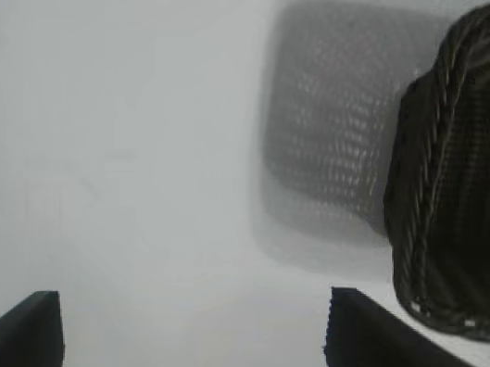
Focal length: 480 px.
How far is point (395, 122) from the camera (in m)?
0.375
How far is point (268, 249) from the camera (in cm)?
37.6
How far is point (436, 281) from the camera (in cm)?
31.4
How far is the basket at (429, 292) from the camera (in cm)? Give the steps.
Real size: about 15.9 cm
Opposite edges: (436, 58), (436, 330)
Size in the image = 330 - 58 = 272 px
Distance from the camera = focal length * real size / size in the image = 480 * 15.9 / 272 = 28.1 cm
